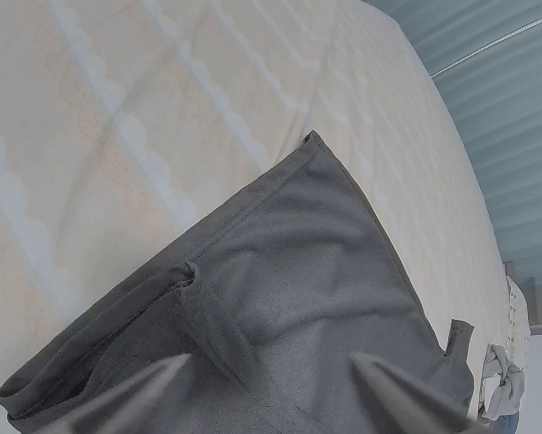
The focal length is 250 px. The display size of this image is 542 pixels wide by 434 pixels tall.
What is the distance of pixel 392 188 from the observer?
1.074ft

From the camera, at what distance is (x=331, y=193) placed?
0.730ft

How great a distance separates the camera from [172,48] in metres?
0.175

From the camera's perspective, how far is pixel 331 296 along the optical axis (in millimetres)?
196

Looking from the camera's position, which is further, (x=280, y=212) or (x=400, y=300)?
(x=400, y=300)

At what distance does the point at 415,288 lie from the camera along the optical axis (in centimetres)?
30.7

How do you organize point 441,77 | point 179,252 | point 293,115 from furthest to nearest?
point 441,77, point 293,115, point 179,252

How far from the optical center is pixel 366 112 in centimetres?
34.4

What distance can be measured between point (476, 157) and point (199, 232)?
5.396 feet

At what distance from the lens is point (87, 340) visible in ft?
0.301

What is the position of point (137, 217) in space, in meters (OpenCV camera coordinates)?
(-0.075, 0.000, 0.131)

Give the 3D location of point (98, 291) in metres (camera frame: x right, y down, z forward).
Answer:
(-0.087, 0.037, 0.109)

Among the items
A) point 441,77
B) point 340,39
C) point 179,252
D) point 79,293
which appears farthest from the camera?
point 441,77

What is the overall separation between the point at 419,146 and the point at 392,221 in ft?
0.872

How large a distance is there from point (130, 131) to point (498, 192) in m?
1.783

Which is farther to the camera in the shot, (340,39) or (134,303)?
(340,39)

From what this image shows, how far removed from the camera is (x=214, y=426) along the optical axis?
113 mm

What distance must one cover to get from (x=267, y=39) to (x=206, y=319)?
0.290 meters

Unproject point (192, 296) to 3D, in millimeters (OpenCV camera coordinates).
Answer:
(-43, 43, 131)

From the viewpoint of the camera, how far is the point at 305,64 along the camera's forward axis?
28.5 cm

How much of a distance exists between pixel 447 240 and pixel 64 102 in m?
0.583

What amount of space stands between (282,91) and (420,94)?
63.3 cm

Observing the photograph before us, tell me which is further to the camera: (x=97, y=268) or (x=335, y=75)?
(x=335, y=75)
